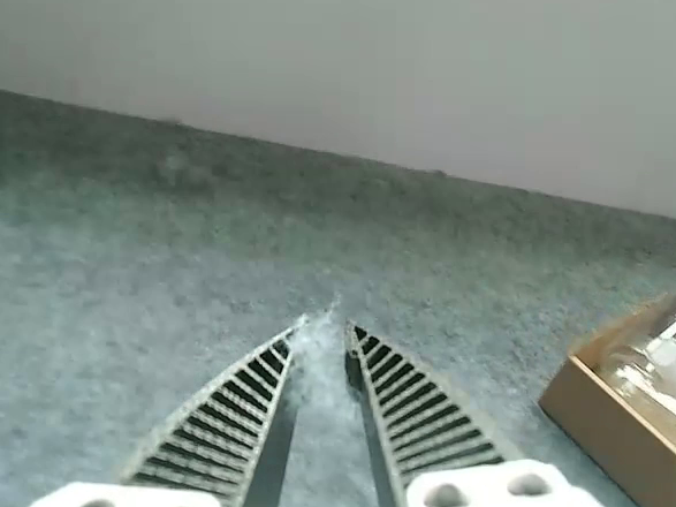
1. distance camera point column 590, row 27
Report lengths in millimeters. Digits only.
430
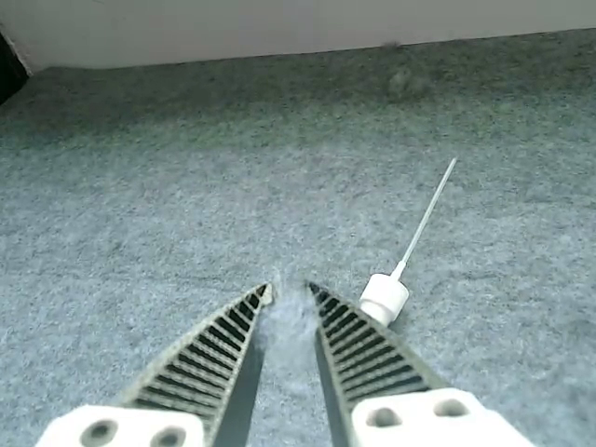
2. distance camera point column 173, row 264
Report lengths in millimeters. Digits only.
296
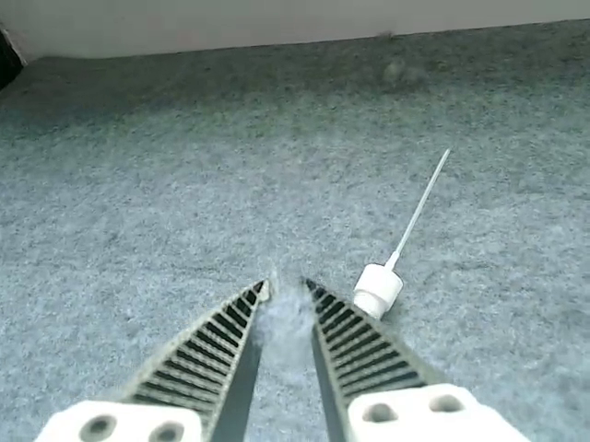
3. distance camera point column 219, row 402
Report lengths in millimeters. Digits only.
83
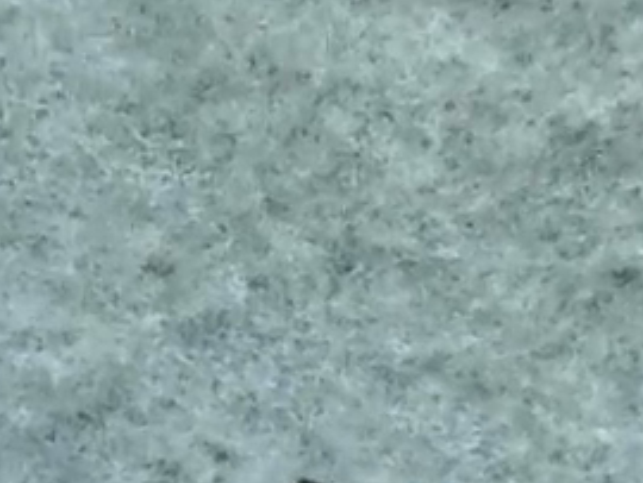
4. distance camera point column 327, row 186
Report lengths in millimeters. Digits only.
140
